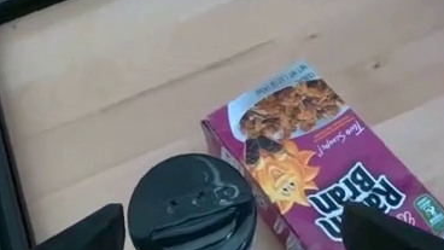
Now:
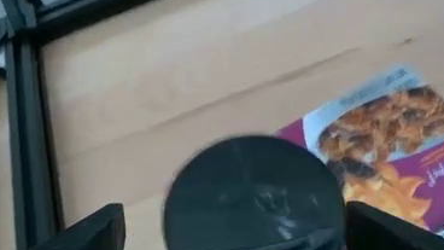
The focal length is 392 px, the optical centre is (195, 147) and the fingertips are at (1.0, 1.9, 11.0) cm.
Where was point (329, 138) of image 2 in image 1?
[248, 121]
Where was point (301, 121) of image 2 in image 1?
[226, 107]
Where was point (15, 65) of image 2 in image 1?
out of view
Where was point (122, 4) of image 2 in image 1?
out of view
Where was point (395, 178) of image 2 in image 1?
[295, 151]
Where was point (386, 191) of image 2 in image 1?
[289, 161]
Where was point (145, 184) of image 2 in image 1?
[99, 160]
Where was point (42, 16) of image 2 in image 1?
out of view
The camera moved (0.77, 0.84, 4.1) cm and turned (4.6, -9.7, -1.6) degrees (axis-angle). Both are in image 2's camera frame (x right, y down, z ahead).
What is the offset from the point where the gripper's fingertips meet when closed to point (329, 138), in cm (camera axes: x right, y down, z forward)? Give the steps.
In image 1: (248, 121)
Lens distortion: small
With the camera's turn undone = (248, 121) rotated by (-4.6, 9.7, 1.6) degrees = (318, 155)
Parallax in y = 155 − 138 = 17 px
Pixels from centre = 155 − 147 = 8 px
Depth = (focal length × move down − pixels from centre × move ahead) ÷ parallax = (392 × 0.84 − 8 × 4.1) ÷ 17 = (329.28 − 32.8) ÷ 17 = 296.48 ÷ 17 = 17.4 cm
Right of the camera = (x − centre x) × depth ÷ focal length = (329 − 195) × 17.4 ÷ 392 = 5.9 cm
Down from the camera = (y − centre y) × depth ÷ focal length = (138 − 147) × 17.4 ÷ 392 = -0.4 cm
Offset = (right, down, depth) − fingertips = (5.9, -0.4, 17.4) − (1.0, 1.9, 11.0) = (4.9, -2.3, 6.4) cm
Between the fingers? no
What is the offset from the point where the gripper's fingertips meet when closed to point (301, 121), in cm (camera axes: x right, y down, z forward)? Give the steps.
In image 1: (226, 107)
Lens distortion: small
With the camera's turn undone = (226, 107) rotated by (-4.6, 9.7, 1.6) degrees = (295, 140)
Parallax in y = 140 − 121 = 19 px
Pixels from centre = 140 − 147 = -7 px
Depth = (focal length × move down − pixels from centre × move ahead) ÷ parallax = (392 × 0.84 − (-7) × 4.1) ÷ 19 = (329.28 − (-28.7)) ÷ 19 = 357.98 ÷ 19 = 18.8 cm
Right of the camera = (x − centre x) × depth ÷ focal length = (301 − 195) × 18.8 ÷ 392 = 5.1 cm
Down from the camera = (y − centre y) × depth ÷ focal length = (121 − 147) × 18.8 ÷ 392 = -1.2 cm
Offset = (right, down, depth) − fingertips = (5.1, -1.2, 18.8) − (1.0, 1.9, 11.0) = (4.1, -3.1, 7.8) cm
Between the fingers? no
